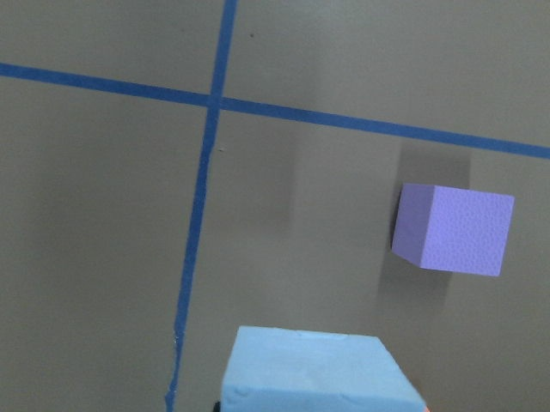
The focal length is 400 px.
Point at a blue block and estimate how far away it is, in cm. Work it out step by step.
Position in the image: (281, 369)
Endpoints: (226, 369), (400, 369)
Size in pixels = 400 - 226 = 174 px
Actual size ~ 5.8 cm
Distance = focal length * actual size / size in pixels = 400 * 5.8 / 174 = 13.3 cm
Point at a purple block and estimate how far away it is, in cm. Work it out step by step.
Position in the image: (451, 229)
Endpoints: (446, 270), (457, 189)
Size in pixels = sqrt((457 - 446)**2 + (270 - 189)**2) = 82 px
Actual size ~ 5.9 cm
Distance = focal length * actual size / size in pixels = 400 * 5.9 / 82 = 28.8 cm
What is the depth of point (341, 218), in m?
0.339
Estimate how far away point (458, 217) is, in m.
0.283
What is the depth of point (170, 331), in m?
0.338
